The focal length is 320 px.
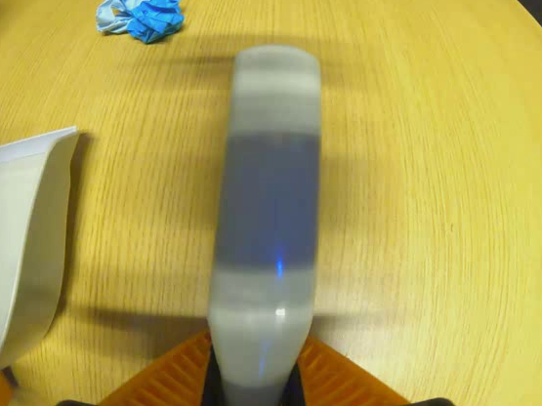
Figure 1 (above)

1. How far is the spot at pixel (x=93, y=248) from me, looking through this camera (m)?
0.144 m
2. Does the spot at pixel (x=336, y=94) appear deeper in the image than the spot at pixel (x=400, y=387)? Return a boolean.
True
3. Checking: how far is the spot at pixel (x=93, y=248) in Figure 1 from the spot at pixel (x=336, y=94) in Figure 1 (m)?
0.167 m
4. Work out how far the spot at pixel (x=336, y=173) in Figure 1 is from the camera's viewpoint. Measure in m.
0.157 m
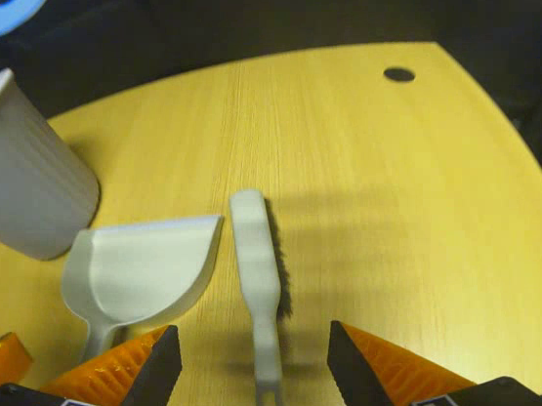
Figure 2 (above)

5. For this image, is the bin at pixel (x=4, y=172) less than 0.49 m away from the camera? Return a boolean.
True
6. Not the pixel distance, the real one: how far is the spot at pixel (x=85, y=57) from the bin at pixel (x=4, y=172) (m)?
0.281 m
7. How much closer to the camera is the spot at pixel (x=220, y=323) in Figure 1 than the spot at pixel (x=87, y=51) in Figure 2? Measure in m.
0.267 m
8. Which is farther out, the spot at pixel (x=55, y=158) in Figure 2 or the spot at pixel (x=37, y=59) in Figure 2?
The spot at pixel (x=37, y=59) in Figure 2
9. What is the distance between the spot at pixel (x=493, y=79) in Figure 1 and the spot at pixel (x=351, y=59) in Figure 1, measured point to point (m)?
0.125 m
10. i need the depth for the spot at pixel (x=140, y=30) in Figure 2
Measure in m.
0.353 m
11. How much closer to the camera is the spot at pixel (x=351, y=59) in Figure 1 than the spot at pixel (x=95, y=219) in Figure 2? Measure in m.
0.155 m
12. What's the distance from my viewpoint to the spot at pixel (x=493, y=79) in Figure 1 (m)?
0.182 m
